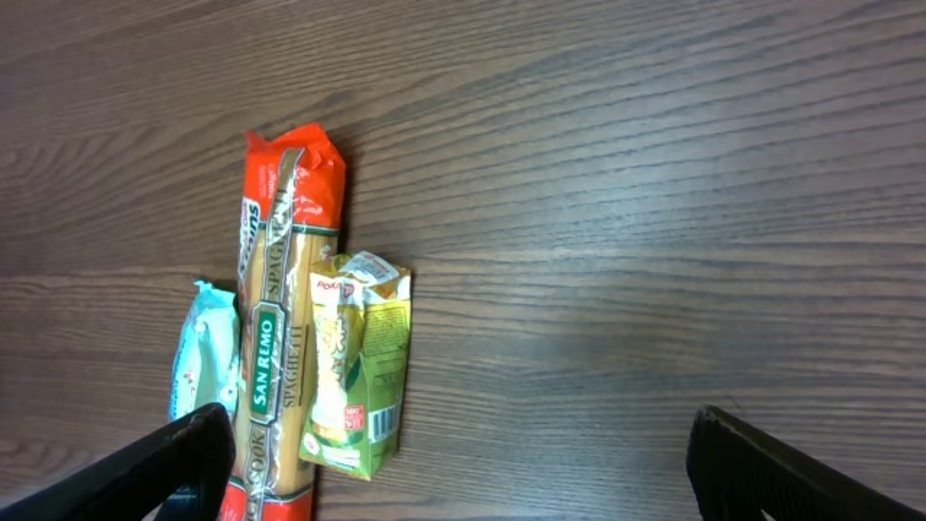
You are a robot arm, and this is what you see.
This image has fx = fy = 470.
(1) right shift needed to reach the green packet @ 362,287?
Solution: nope
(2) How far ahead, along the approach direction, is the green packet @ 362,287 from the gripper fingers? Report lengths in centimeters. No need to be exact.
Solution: 18 centimeters in the pointing direction.
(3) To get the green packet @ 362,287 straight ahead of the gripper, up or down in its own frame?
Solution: Shift down.
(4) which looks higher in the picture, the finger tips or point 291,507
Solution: In the picture, the finger tips appear higher than point 291,507.
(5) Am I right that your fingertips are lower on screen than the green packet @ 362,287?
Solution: Yep.
